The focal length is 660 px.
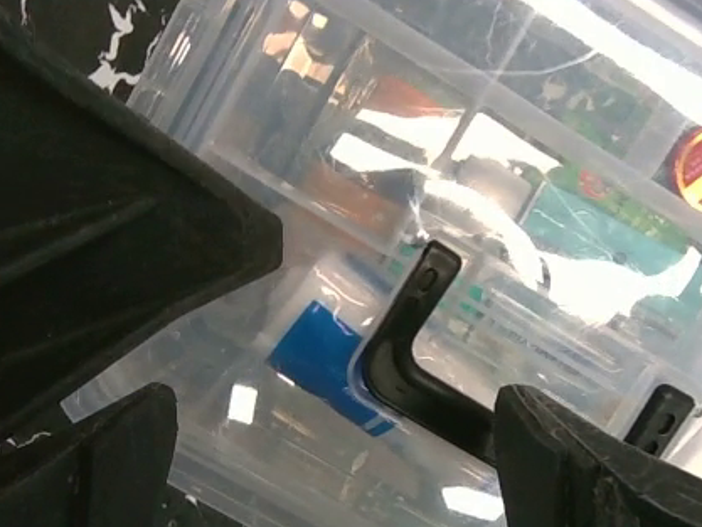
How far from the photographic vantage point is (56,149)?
0.099 m

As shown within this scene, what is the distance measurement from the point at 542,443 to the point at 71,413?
0.813 ft

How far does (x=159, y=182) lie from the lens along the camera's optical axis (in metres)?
0.116

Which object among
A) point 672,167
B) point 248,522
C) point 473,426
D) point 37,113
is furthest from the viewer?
point 248,522

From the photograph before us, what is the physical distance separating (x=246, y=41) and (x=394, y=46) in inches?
2.46

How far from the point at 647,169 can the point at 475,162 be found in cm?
7.4

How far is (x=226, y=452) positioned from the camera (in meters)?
0.305

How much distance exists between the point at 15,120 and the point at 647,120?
0.850 ft

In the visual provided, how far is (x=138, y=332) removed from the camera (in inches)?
4.77

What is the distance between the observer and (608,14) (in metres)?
0.280

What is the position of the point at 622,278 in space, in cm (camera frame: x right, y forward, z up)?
(11.9, 28.8, -0.7)

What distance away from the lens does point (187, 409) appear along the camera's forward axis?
0.990 ft

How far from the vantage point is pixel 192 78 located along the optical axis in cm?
29.2

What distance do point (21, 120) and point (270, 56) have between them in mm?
207

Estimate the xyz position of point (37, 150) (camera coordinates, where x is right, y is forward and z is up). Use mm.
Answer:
(-44, 97, 16)

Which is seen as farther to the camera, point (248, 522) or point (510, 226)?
point (248, 522)

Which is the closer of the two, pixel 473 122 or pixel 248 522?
pixel 473 122

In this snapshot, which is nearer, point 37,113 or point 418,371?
point 37,113

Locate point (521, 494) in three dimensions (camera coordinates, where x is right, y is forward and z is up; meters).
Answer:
(0.033, 0.123, -0.044)

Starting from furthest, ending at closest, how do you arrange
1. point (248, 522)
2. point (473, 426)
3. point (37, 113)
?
point (248, 522) → point (473, 426) → point (37, 113)

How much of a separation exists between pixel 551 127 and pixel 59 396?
0.234 meters

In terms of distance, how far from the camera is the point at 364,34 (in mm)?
285

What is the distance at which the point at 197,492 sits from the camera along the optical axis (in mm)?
310
